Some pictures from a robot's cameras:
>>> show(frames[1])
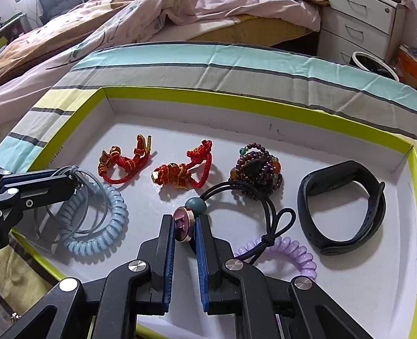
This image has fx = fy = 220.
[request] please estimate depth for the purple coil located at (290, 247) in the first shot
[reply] 11.4 centimeters.
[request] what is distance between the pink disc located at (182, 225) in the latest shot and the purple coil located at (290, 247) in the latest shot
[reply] approx 6.2 centimeters
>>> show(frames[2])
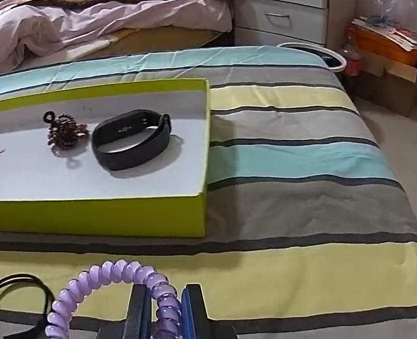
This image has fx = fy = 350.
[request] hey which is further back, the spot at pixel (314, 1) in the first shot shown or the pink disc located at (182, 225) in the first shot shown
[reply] Farther: the spot at pixel (314, 1) in the first shot shown
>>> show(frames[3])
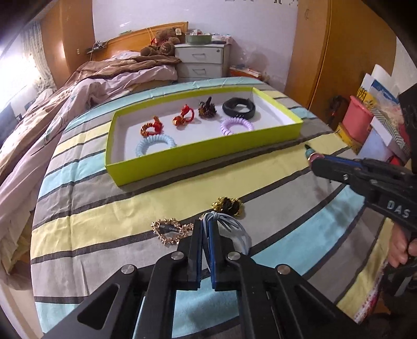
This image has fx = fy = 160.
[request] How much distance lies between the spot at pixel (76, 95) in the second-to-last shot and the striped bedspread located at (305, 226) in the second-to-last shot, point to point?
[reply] Close to 23.6 centimeters.
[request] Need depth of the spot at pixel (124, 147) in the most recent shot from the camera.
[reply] 21.1 centimeters or so.
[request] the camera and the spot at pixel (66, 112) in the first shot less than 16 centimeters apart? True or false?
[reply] false
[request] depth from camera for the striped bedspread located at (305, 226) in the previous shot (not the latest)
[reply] Close to 20.4 centimeters.
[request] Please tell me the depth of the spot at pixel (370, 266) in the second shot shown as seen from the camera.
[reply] Its depth is about 17.9 centimeters.
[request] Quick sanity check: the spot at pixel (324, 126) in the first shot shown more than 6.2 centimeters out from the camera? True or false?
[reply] true
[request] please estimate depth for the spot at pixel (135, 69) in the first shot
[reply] The camera is 26.1 centimeters from the spot at pixel (135, 69) in the first shot.
